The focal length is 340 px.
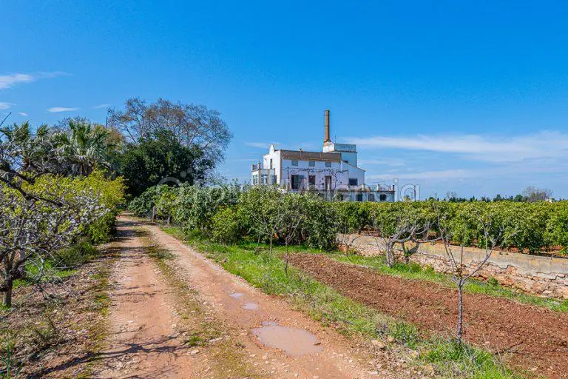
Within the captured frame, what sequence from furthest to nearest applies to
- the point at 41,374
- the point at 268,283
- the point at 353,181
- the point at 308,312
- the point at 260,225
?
the point at 353,181, the point at 260,225, the point at 268,283, the point at 308,312, the point at 41,374

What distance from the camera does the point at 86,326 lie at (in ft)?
20.5

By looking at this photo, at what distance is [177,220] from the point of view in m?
20.0

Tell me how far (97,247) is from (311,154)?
3675 cm

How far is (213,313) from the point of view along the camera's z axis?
6.99 metres

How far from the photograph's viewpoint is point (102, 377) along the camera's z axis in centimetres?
454

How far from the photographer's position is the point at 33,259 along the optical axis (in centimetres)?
784

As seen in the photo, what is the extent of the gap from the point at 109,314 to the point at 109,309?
1.16ft

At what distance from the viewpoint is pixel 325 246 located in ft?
55.4

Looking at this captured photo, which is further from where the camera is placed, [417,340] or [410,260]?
[410,260]

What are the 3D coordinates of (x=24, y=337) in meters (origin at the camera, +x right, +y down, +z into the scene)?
(-4.40, 2.51, 5.84)

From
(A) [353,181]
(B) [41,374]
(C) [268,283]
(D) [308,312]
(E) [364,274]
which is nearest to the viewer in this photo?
(B) [41,374]

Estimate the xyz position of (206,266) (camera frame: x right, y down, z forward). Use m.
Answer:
(-2.62, 2.59, 11.64)

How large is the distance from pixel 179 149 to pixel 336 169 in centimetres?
2402

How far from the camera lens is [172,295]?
8188 millimetres

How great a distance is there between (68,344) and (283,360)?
3.46m

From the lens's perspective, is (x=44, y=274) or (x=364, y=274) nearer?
(x=44, y=274)

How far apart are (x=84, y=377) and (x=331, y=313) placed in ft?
14.3

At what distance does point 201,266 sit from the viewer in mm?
11617

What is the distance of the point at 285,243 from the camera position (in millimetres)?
17922

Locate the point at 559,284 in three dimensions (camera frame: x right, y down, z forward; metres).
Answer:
(7.30, 2.52, 9.10)

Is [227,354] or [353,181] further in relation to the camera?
[353,181]

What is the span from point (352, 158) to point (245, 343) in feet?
167
